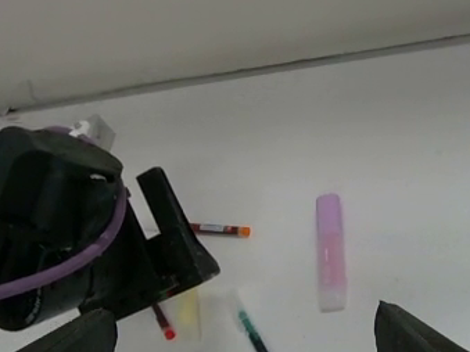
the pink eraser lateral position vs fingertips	right by 7.1 centimetres
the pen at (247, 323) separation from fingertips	36.9 centimetres
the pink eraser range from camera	52.7 centimetres
